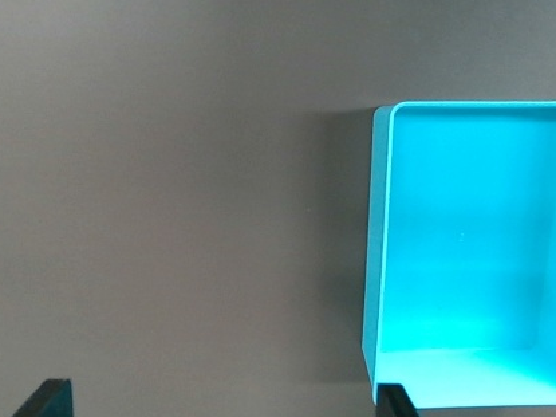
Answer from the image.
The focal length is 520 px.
[request] Estimate the camera's range to the surface at (374,113). Answer in centimetres.
[reply] ~56.9 cm.
[request] Give me the depth of the surface at (292,8). Answer in centimetres.
[reply] ~53.9 cm.
[request] Can you tell how far the surface at (70,62) is from the camera in centimetres?
[reply] ~53.8 cm.
[request] Would the surface at (267,335) be farther from the viewpoint than the surface at (3,19)?
[reply] Yes.
[request] Estimate how far from the lens the surface at (295,384) is. Answer in centimetres.
[reply] ~64.3 cm.
[request] Please report the distance between the lens and the surface at (519,146). Answer in centimetres.
[reply] ~59.0 cm.
[request] How long would a straight line from the surface at (292,8) to the surface at (70,62) be in centimetres?
[reply] ~24.1 cm.
